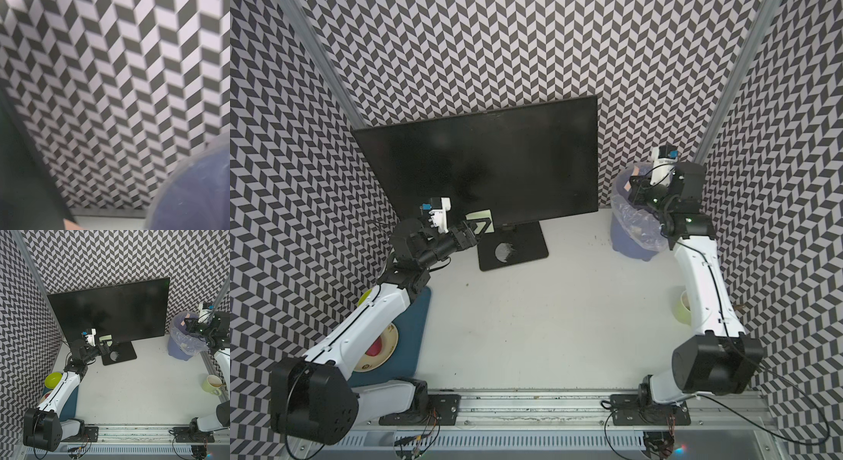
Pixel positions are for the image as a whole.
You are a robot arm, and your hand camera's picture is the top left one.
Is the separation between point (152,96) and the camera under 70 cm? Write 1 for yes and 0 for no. 1
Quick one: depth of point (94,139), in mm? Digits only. 457
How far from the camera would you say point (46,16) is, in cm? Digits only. 33.5
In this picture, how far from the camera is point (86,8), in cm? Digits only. 32.5
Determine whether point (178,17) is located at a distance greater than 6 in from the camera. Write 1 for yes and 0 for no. 1
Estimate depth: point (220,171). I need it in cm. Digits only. 27.4
